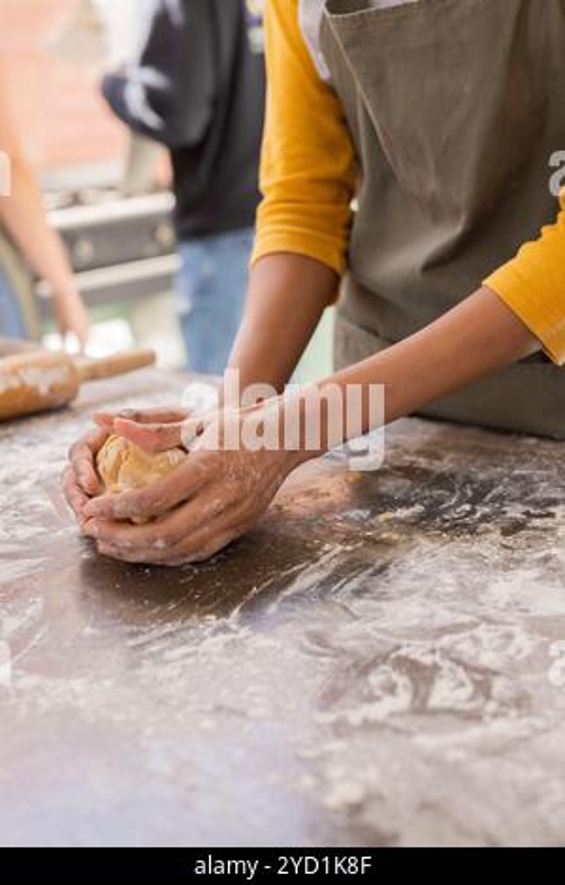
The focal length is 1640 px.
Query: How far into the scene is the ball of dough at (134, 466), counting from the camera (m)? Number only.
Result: 1.42
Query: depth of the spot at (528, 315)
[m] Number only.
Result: 1.40
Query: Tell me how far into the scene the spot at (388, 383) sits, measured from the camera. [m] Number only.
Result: 1.42
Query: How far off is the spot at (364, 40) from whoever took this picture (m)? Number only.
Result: 1.53
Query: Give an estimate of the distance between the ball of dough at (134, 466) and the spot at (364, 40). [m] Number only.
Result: 0.46
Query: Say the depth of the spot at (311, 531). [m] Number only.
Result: 1.41
